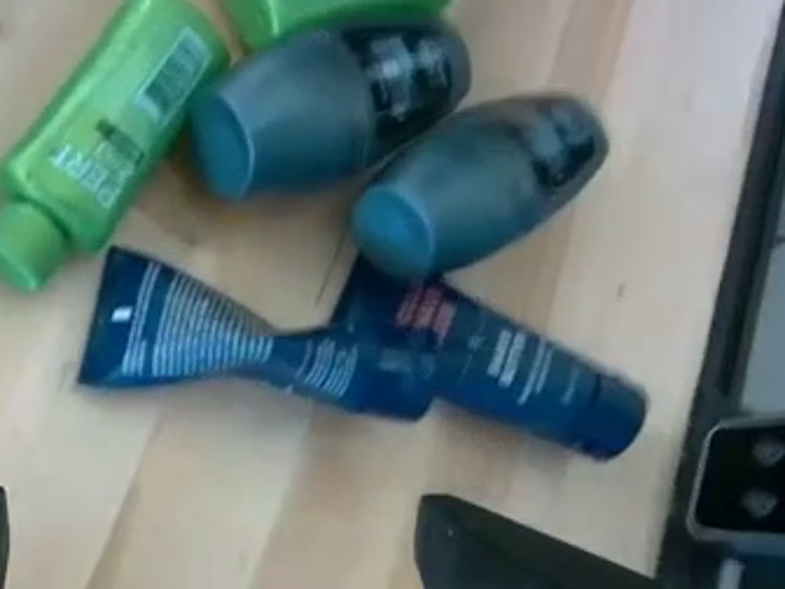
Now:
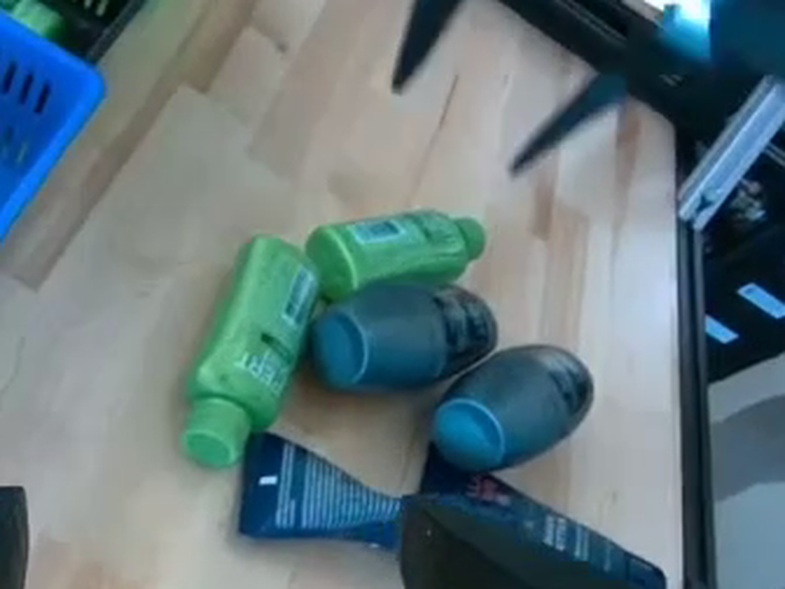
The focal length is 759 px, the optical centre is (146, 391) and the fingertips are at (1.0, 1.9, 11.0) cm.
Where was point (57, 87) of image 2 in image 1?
out of view
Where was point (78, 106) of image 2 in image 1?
out of view
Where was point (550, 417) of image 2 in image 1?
[507, 206]
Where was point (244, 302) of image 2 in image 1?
[90, 81]
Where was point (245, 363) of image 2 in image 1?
[63, 160]
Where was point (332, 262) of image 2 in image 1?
out of view
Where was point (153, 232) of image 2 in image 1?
out of view
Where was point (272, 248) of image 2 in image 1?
[156, 4]
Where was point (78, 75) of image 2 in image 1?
out of view
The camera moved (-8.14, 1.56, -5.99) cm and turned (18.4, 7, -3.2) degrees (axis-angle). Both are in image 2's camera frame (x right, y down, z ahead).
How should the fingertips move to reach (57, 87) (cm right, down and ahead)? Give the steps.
Match in image 1: out of view, so can't triangulate
Depth ≈ 27.3 cm
Right of the camera = (x − centre x) × depth ÷ focal length = (57 − 146) × 27.3 ÷ 759 = -3.2 cm
Down from the camera = (y − centre y) × depth ÷ focal length = (87 − 391) × 27.3 ÷ 759 = -10.9 cm
Offset = (right, down, depth) − fingertips = (-3.2, -10.9, 27.3) − (1.0, 1.9, 11.0) = (-4.2, -12.8, 16.3) cm
Is that point where the fingertips would close? no
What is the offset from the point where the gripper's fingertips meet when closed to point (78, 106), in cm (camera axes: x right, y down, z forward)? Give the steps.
Match in image 1: out of view, so can't triangulate
Depth ≈ 25.9 cm
Right of the camera = (x − centre x) × depth ÷ focal length = (78 − 146) × 25.9 ÷ 759 = -2.3 cm
Down from the camera = (y − centre y) × depth ÷ focal length = (106 − 391) × 25.9 ÷ 759 = -9.7 cm
Offset = (right, down, depth) − fingertips = (-2.3, -9.7, 25.9) − (1.0, 1.9, 11.0) = (-3.3, -11.6, 14.9) cm
Is that point where the fingertips would close? no
